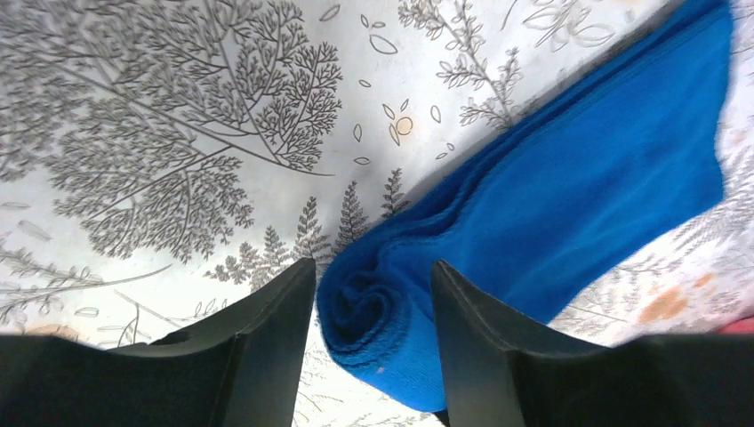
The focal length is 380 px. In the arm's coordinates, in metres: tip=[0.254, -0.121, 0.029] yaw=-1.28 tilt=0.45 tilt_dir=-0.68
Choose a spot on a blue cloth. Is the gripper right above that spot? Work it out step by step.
Blue cloth: at (597, 173)
Spot straight below the gripper: (350, 227)
Gap right in the image ≈ 0.128 m
Gap up in the image ≈ 0.010 m
Image right, in the arm's axes = (cos(yaw), sin(yaw)) = (cos(-1.28), sin(-1.28)) = (0.287, -0.958)
Image up, in the arm's axes = (-sin(yaw), cos(yaw)) = (0.958, 0.287)
Move = gap right · image right + gap up · image up = 0.128 · (0.287, -0.958) + 0.010 · (0.958, 0.287) = (0.046, -0.120) m
Target = tip + move = (0.254, -0.121) + (0.046, -0.120) = (0.300, -0.241) m
Length of the move = √(0.046² + (-0.120)²) = 0.129 m
Lined up (within 0.02 m)? 0.129 ≥ 0.02, so no
